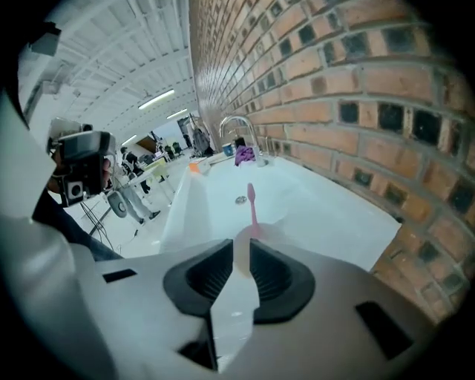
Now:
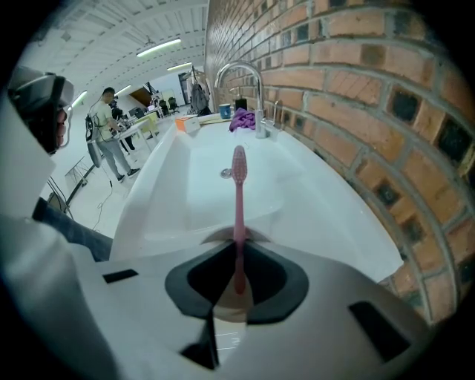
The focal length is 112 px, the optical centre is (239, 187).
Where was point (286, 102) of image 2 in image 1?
[273, 135]
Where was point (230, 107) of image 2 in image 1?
[231, 145]
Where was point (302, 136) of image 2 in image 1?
[292, 158]
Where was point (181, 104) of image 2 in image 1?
[184, 147]
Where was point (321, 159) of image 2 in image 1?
[310, 170]
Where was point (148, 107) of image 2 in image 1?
[155, 154]
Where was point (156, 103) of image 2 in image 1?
[161, 149]
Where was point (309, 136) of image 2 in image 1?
[296, 156]
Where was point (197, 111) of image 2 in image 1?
[201, 152]
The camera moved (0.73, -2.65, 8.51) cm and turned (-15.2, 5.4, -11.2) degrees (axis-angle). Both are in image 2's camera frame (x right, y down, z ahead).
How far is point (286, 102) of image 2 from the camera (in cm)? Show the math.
Match in image 1: (273, 135)
Lens distortion: too large to triangulate
Depth by eye ≈ 28.4 cm
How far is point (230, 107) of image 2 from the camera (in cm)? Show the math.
Match in image 1: (231, 145)
Lens distortion: too large to triangulate
Depth by eye ≈ 62.7 cm
